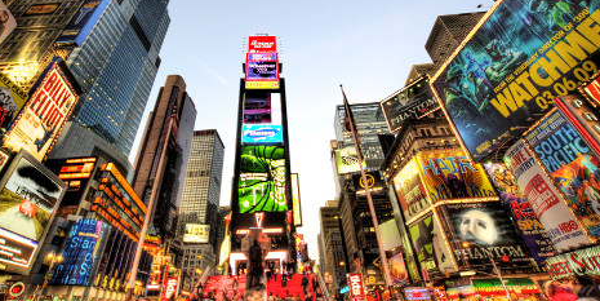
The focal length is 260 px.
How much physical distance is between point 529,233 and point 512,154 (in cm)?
2592

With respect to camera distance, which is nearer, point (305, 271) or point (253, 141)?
point (305, 271)

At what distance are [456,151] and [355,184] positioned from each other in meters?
27.3

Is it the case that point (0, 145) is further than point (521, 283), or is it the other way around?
point (521, 283)

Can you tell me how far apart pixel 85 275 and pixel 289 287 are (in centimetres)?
4500

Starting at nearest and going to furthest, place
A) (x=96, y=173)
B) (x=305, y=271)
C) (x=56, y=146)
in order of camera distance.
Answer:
(x=305, y=271)
(x=96, y=173)
(x=56, y=146)

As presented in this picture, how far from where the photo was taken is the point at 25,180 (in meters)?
23.6

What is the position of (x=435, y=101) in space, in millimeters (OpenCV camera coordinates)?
(9610, -3433, 20079)

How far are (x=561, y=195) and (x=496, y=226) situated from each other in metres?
26.3

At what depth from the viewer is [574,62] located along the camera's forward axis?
12.5 m

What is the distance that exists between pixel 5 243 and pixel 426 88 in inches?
1626

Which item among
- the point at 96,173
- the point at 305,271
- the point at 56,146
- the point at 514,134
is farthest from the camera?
the point at 56,146

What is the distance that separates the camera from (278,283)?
711 inches

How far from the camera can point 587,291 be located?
16.0ft

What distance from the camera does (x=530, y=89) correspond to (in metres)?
13.9

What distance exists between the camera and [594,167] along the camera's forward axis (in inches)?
509

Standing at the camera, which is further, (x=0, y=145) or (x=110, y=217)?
(x=110, y=217)

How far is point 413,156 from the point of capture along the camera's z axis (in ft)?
142

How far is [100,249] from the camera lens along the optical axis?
43690 mm

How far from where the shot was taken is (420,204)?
41.6m

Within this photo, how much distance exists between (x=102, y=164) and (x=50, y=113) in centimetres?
3354

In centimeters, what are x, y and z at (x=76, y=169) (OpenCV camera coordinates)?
(-4733, 418, 4887)

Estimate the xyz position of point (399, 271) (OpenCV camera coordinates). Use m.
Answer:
(15.05, 19.14, 40.54)
